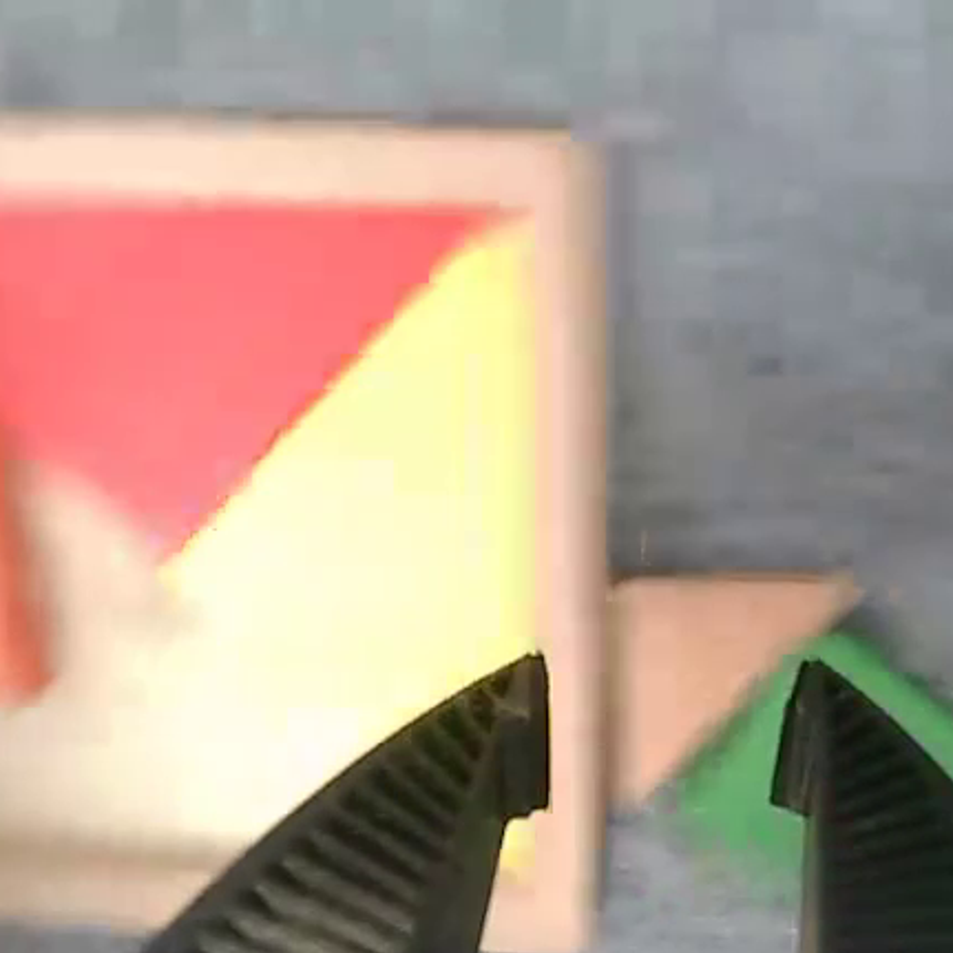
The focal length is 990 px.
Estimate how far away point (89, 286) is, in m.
0.133
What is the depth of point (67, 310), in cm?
13.4
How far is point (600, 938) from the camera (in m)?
0.164
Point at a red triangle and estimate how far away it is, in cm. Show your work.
Location: (142, 341)
Endpoints: (188, 534), (192, 207)
Span in the image = sqrt((192 - 188)**2 + (534 - 207)**2) = 327 px
Physical span ~ 4.5 cm
Distance = focal length * physical span / span in the image = 990 * 4.5 / 327 = 13.6 cm
